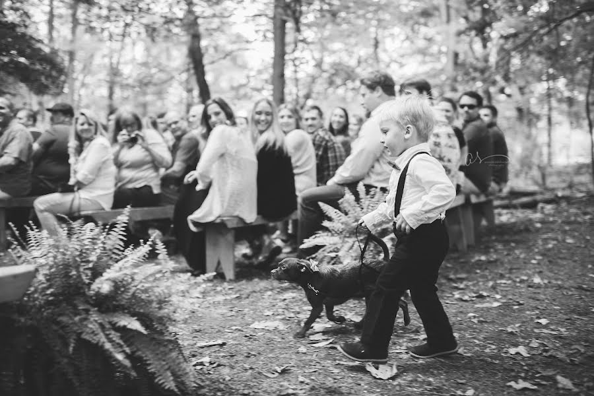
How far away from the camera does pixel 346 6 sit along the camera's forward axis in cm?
1104

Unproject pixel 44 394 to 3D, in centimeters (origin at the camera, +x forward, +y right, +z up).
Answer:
(247, -122, -95)

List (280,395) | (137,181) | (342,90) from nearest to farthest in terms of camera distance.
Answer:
1. (280,395)
2. (137,181)
3. (342,90)

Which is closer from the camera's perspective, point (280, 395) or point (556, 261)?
point (280, 395)

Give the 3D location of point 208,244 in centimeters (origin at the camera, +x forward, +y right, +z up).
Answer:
(632, -110, -57)

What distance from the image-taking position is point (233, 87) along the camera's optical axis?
12.3 metres

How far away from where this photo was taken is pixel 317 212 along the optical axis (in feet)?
19.4

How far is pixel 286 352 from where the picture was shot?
3.76 meters

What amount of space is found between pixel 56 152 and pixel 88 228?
4.38 metres

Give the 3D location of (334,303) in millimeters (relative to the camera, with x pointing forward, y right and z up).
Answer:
(4137, 301, -856)

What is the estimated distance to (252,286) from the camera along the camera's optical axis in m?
5.88

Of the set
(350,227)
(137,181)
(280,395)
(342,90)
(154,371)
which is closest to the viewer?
(154,371)

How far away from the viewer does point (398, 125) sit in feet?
10.9

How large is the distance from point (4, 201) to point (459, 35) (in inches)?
340

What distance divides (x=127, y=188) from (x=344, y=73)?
23.4 feet

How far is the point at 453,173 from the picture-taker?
249 inches

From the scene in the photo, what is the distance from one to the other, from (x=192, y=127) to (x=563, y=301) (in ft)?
20.4

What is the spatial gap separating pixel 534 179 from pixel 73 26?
12339 millimetres

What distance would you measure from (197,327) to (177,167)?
349 centimetres

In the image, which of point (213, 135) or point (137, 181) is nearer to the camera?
point (213, 135)

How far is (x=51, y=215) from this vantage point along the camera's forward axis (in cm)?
619

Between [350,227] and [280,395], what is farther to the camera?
[350,227]

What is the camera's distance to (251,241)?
7211 mm
